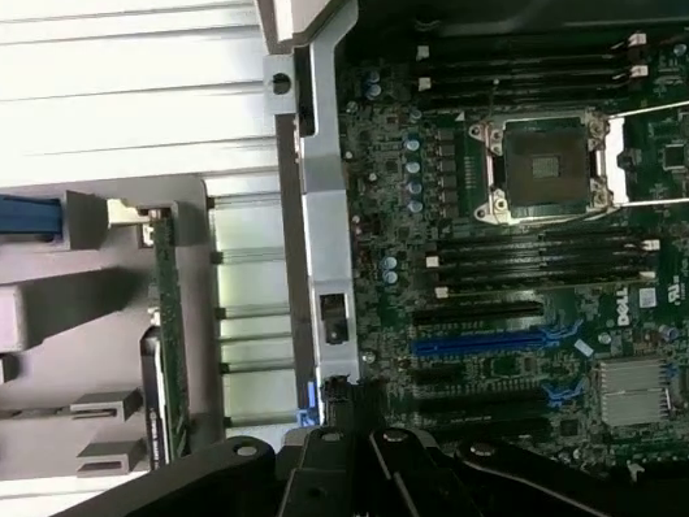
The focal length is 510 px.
Which is closer to where the photo was taken from, the spot at (232,108) or the spot at (104,508)? -> The spot at (104,508).
What's the length of the vector from the spot at (104,508) to the spot at (234,295)? Round it. -> 29 centimeters.
So how far away from us is the spot at (657,155) in this picture? Round it. -> 36 centimeters.
Please tell me the depth of the spot at (170,422) as seen from the camera. Round it. -> 29 centimeters.
So how far away from us is the spot at (676,344) in this picture? Round it. -> 37 centimeters.
From the camera's point of view, is the spot at (234,295) more than 80 centimeters away? Reply YES or NO. -> NO.
Quick one: depth of the spot at (625,416)? Round it. -> 36 centimeters.
